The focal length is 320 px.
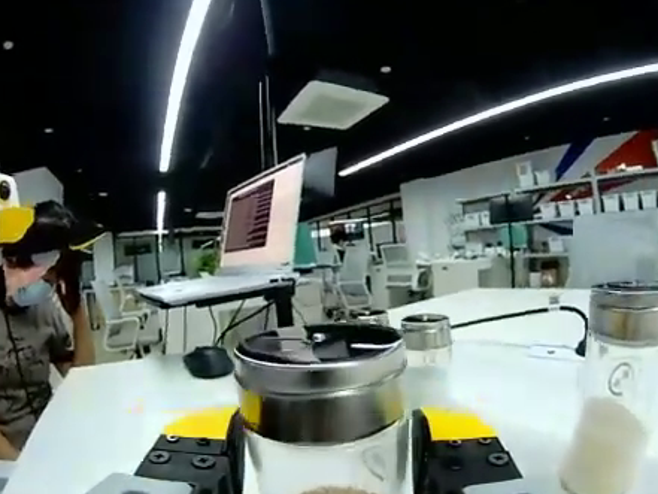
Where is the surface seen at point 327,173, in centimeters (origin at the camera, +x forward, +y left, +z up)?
(191.3, 1.0, 45.3)

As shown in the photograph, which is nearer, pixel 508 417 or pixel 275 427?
pixel 275 427

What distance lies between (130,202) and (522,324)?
6.050 meters

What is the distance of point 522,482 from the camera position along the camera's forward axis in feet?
0.150

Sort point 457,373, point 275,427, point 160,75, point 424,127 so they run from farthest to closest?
point 424,127
point 160,75
point 457,373
point 275,427

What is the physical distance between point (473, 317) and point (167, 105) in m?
3.115

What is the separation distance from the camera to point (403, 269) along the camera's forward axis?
3791mm

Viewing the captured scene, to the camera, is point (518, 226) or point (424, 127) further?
point (424, 127)

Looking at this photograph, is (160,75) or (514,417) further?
(160,75)

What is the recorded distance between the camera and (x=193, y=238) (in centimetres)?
510.7

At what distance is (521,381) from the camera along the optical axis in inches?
10.64

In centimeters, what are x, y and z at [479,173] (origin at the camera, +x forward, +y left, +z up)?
(505.7, -267.0, 134.0)

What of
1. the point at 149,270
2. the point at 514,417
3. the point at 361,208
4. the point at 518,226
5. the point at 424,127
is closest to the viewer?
the point at 514,417

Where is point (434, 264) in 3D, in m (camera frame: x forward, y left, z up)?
(3.400, -1.191, -0.191)

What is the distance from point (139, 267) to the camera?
485.4cm

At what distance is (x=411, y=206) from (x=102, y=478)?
20.332ft

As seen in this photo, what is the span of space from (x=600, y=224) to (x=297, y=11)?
233.4 centimetres

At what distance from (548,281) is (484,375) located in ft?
16.402

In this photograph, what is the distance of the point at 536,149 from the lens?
4.285 meters

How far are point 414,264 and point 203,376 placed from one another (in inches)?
138.83

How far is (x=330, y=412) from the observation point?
6.9 cm

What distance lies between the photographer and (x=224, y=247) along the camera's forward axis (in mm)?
813

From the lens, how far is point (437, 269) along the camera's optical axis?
339.1 cm
